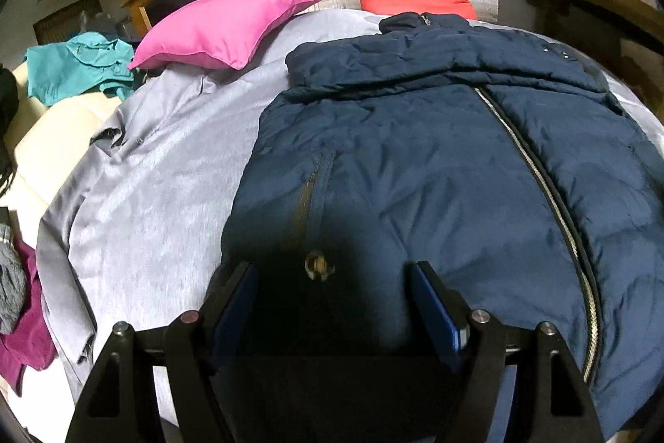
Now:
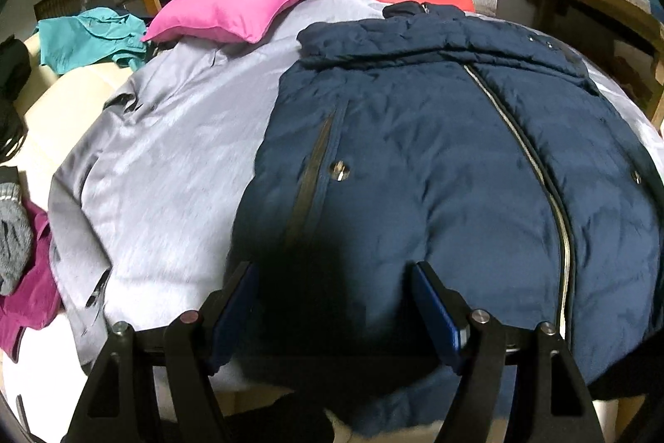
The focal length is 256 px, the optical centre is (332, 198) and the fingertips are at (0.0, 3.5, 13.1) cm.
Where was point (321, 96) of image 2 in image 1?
[303, 144]
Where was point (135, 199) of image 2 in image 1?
[115, 258]
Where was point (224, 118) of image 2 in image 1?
[201, 166]
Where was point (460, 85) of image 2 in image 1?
[473, 117]
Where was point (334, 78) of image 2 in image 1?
[322, 115]
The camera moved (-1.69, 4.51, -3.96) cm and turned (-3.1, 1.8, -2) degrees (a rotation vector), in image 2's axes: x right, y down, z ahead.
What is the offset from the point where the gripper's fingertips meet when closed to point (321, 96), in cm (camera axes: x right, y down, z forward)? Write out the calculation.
Match in image 1: (303, 144)
Lens distortion: too large to triangulate
Estimated depth: about 24.0 cm
Right of the camera: about -1.1 cm
Down from the camera: about -10.2 cm
From the fingertips = (right, down, depth) - fingertips = (-1.1, -10.2, 24.0) - (0.0, 3.5, 13.1) = (-1.1, -13.7, 10.9) cm
If I closed now, would that point be between the fingertips? no
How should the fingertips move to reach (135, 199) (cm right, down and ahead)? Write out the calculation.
Match in image 1: (115, 258)
Lens distortion: too large to triangulate
Estimated depth: about 23.8 cm
Right of the camera: about -23.5 cm
Down from the camera: about 0.1 cm
From the fingertips = (right, down, depth) - fingertips = (-23.5, 0.1, 23.8) - (0.0, 3.5, 13.1) = (-23.5, -3.4, 10.7) cm
If I closed now, would that point be between the fingertips? no
